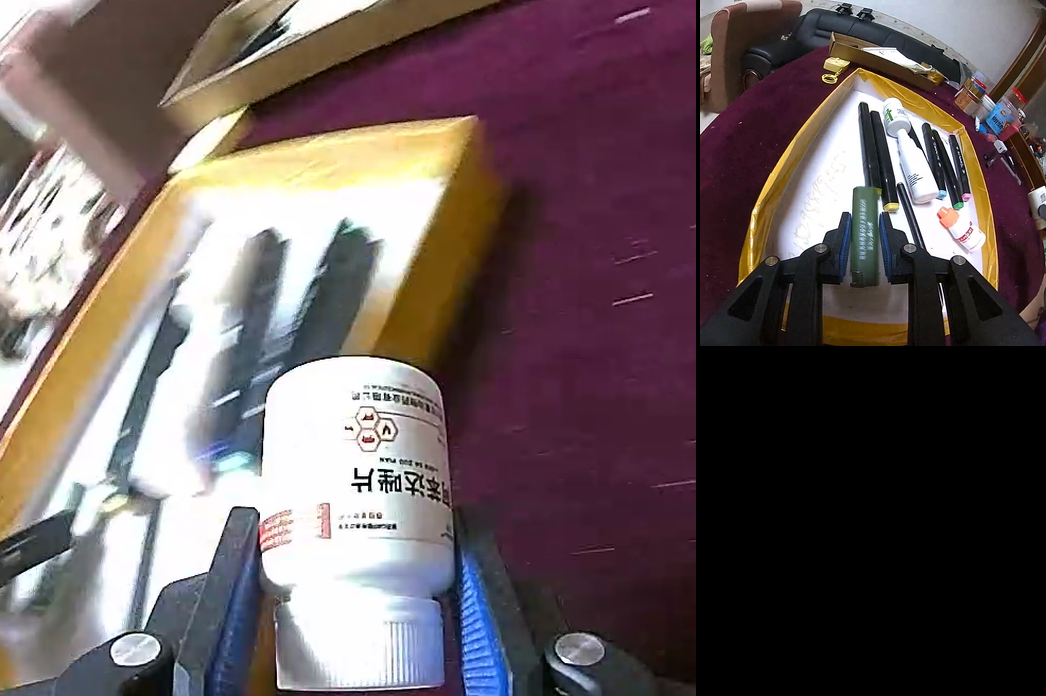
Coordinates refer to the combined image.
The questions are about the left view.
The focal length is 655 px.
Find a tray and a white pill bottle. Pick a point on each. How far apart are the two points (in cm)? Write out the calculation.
Tray: at (449, 258), depth: about 25.6 cm
White pill bottle: at (358, 494), depth: about 10.1 cm
Difference in the image plane: about 7.3 cm
Depth difference = 25.6 - 10.1 = 15.5 cm
Straight-line distance = sqrt(difference in the image plane^2 + depth difference^2) = sqrt(7.3^2 + 15.5^2) = 17.1 cm
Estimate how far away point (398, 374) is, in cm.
11.3
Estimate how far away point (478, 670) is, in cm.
8.6
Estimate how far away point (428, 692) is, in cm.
18.5
